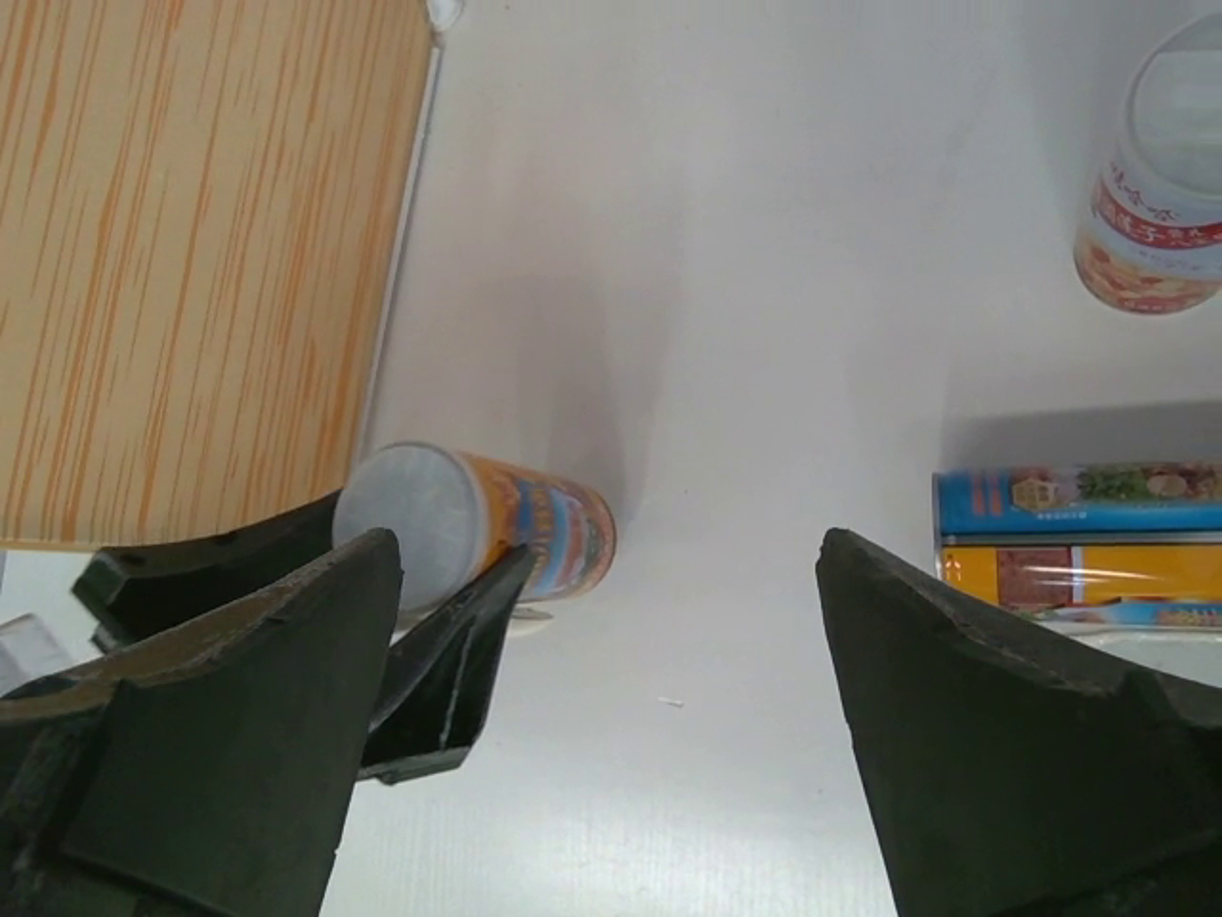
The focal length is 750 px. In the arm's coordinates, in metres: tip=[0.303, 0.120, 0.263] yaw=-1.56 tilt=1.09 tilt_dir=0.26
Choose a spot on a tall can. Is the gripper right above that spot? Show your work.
Tall can: at (1148, 249)
Spot straight below the gripper: (821, 556)
Error right in the image: about 0.137 m
Error up in the image: about 0.114 m
Image right, in the arm's axes = (cos(yaw), sin(yaw)) = (cos(-1.56), sin(-1.56)) = (0.011, -1.000)
Image up, in the arm's axes = (-sin(yaw), cos(yaw)) = (1.000, 0.011)
Move = error right * image right + error up * image up = 0.137 * (0.011, -1.000) + 0.114 * (1.000, 0.011) = (0.116, -0.136) m
Target = tip + move = (0.303, 0.120) + (0.116, -0.136) = (0.419, -0.016) m
Distance to move = sqrt(0.116^2 + (-0.136)^2) = 0.179 m
Lined up (within 0.02 m)? 0.179 >= 0.02, so no
